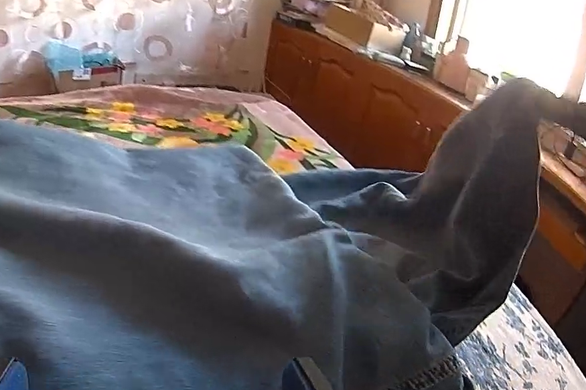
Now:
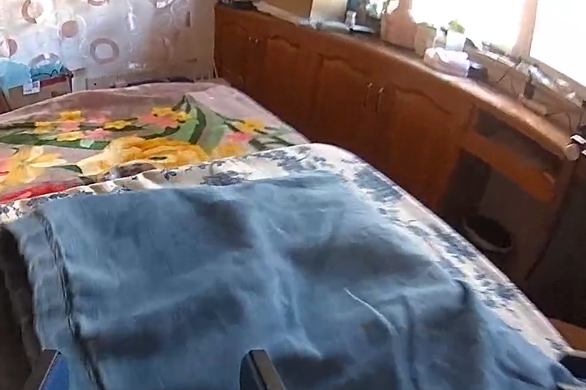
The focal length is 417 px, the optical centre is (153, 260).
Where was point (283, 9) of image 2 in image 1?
[341, 34]
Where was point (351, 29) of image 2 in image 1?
[406, 64]
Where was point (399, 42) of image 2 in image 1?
[451, 84]
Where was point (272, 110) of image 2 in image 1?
[320, 133]
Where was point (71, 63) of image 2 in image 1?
[123, 56]
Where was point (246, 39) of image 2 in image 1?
[300, 59]
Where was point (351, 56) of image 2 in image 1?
[403, 91]
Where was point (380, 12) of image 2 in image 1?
[436, 52]
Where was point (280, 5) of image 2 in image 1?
[338, 29]
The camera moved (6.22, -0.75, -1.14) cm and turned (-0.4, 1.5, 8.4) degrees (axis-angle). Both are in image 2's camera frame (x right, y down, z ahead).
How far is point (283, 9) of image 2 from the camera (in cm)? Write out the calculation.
Match in image 1: (341, 34)
Lens distortion: too large to triangulate
Estimated depth ≈ 155.1 cm
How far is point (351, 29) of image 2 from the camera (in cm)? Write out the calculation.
Match in image 1: (406, 64)
Lens distortion: too large to triangulate
Estimated depth ≈ 142.9 cm
